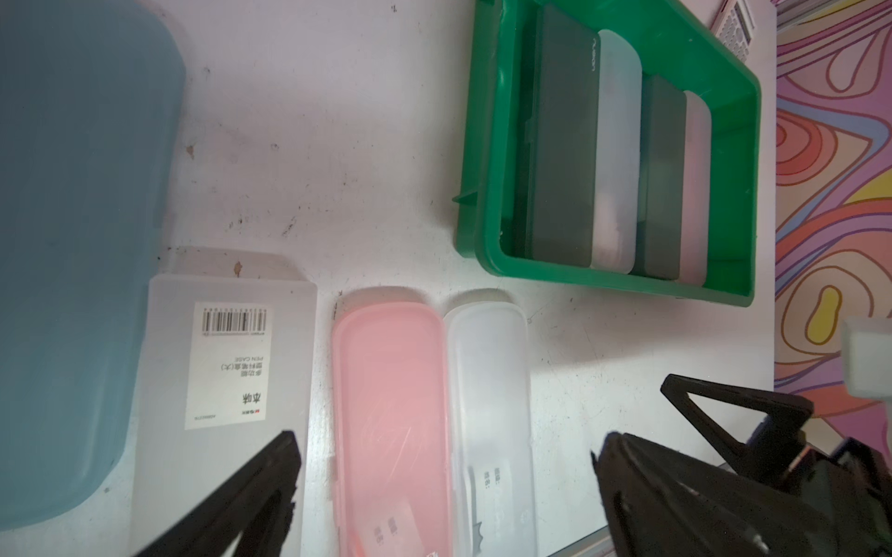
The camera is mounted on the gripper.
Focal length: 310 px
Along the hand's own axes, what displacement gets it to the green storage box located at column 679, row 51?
235 mm to the right, 134 mm up, 313 mm forward.

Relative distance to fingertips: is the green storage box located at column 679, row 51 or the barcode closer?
The barcode.

